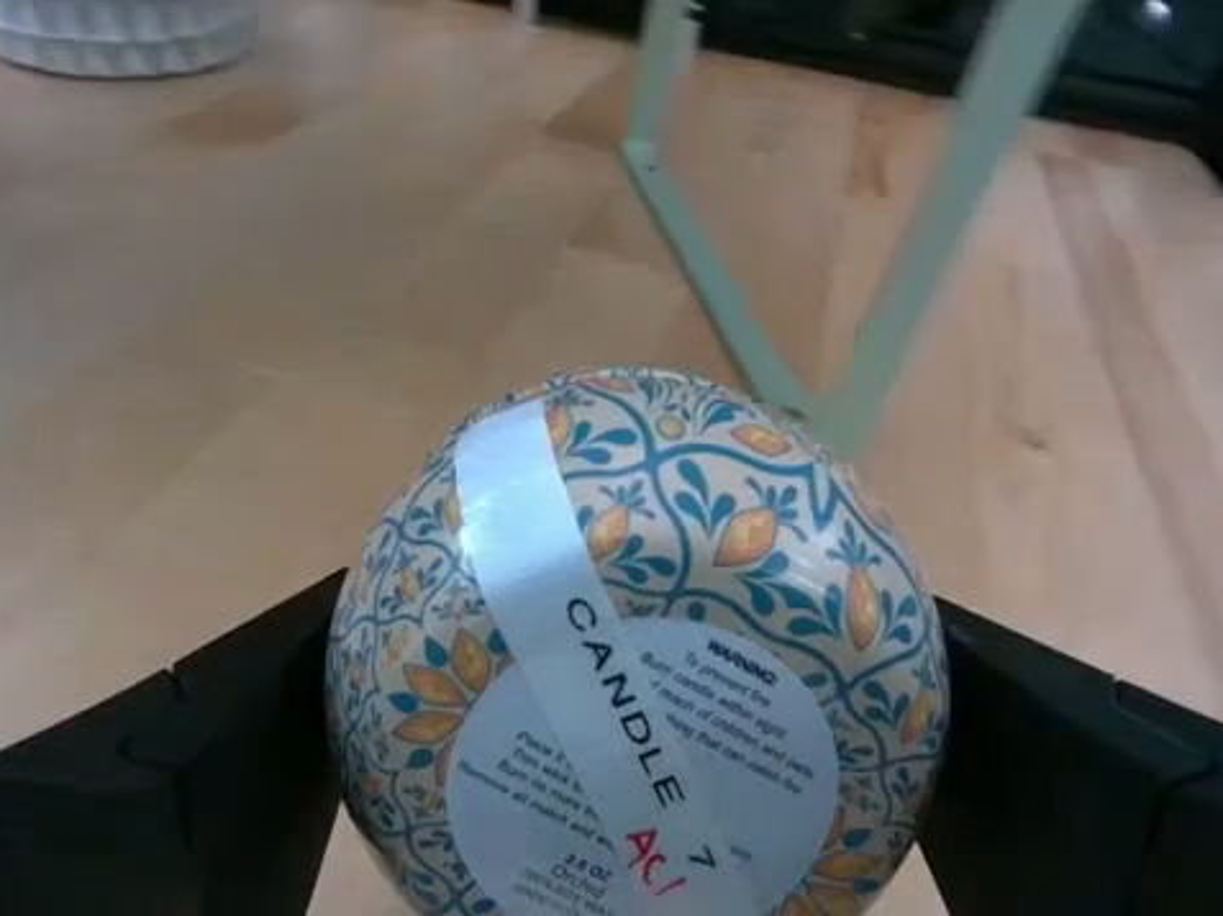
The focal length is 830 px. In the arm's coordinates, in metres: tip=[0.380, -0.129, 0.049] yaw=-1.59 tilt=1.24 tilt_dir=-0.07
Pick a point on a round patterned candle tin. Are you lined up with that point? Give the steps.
Round patterned candle tin: at (639, 632)
Going straight down, the gripper lands at: (609, 607)
Offset right in the picture ≈ -0.005 m (as if seen from straight overhead; perspective puts the point's pixel right of the landing spot)
Offset up in the picture ≈ -0.027 m
Picture right, in the arm's axes = (cos(yaw), sin(yaw)) = (cos(-1.59), sin(-1.59)) = (-0.019, -1.000)
Picture up, in the arm's axes = (-sin(yaw), cos(yaw)) = (1.000, -0.019)
Move = offset right * picture right + offset up * picture up = -0.005 * (-0.019, -1.000) + (-0.027) * (1.000, -0.019) = (-0.027, 0.006) m
Goal = tip + move = (0.380, -0.129) + (-0.027, 0.006) = (0.353, -0.123) m
Distance to move = sqrt((-0.027)^2 + 0.006^2) = 0.028 m
Lined up (within 0.02 m)? 0.028 >= 0.02, so no
